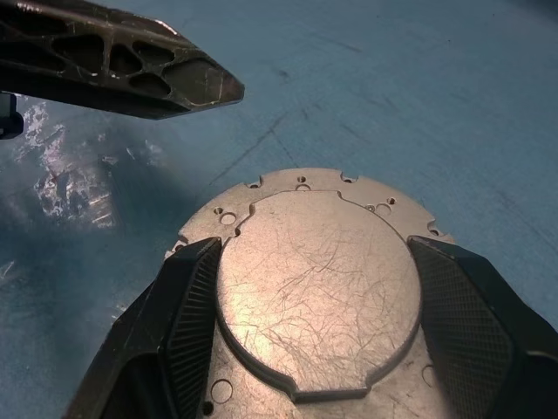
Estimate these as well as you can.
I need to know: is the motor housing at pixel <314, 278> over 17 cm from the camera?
Nope.

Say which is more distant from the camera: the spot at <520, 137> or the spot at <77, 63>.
I think the spot at <520, 137>.

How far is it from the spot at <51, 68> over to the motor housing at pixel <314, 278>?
Best guess: 8.7 cm.

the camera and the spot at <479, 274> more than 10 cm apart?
Nope.

